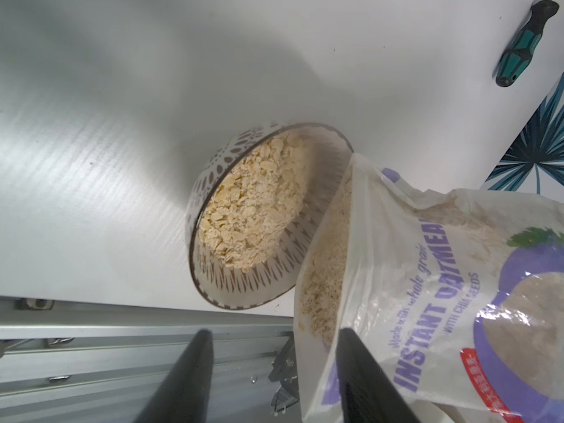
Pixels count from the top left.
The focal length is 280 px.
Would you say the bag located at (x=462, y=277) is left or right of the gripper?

right

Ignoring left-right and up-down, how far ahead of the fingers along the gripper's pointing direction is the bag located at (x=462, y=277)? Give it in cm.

3.3

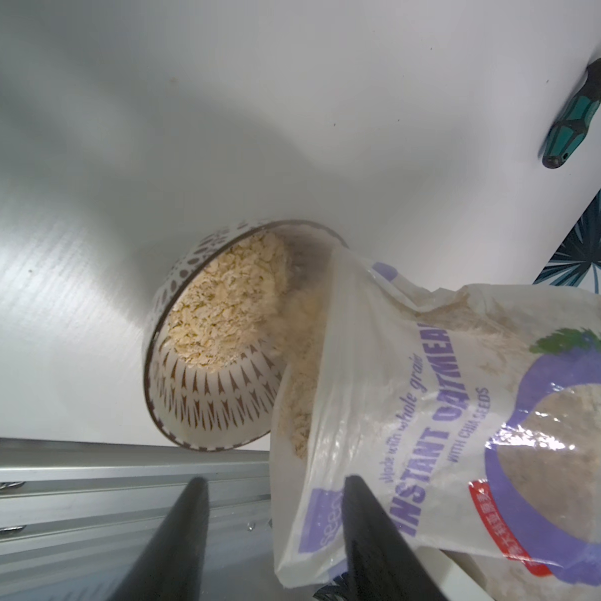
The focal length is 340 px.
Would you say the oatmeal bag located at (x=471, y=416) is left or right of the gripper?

right

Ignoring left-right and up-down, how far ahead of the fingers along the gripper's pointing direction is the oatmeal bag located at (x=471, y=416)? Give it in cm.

2.7

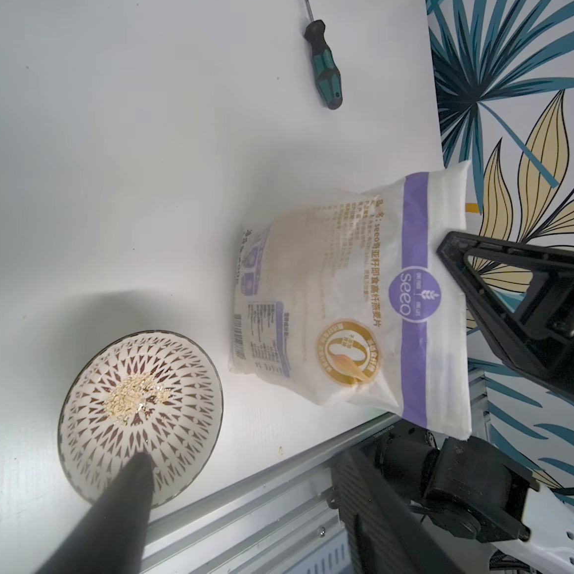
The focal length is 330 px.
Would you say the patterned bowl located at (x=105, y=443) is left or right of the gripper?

left

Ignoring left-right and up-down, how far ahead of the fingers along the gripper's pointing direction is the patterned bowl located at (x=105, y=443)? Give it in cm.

10.7

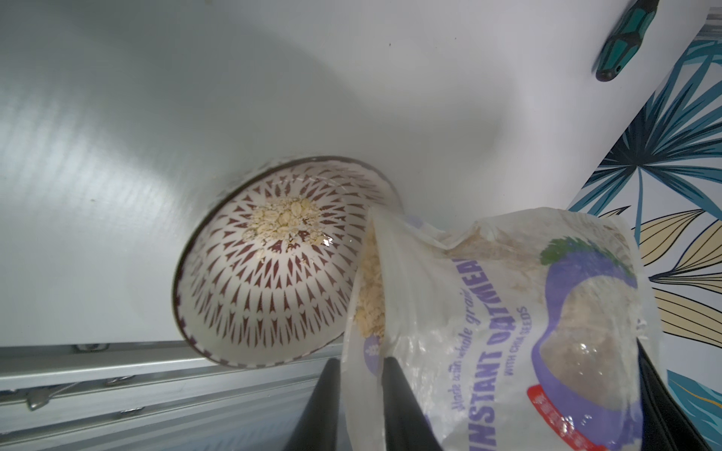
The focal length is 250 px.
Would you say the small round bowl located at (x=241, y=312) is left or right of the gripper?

left

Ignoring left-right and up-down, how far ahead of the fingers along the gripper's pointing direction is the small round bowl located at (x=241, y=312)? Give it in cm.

4.1

